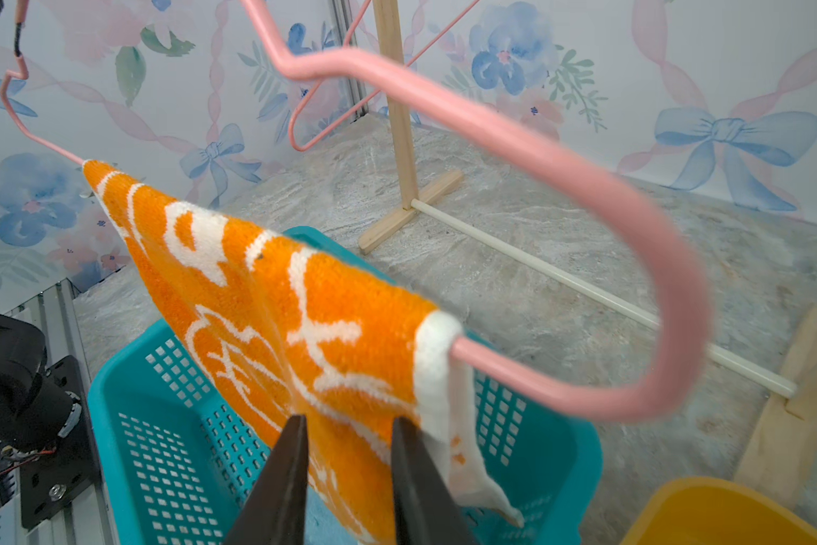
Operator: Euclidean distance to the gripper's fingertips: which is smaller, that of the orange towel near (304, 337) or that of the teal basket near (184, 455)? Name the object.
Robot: the orange towel
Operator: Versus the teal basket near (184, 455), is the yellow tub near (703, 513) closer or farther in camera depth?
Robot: closer
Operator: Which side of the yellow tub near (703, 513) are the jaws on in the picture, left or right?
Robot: left
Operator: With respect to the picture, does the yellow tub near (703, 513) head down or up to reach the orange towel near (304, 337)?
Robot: up
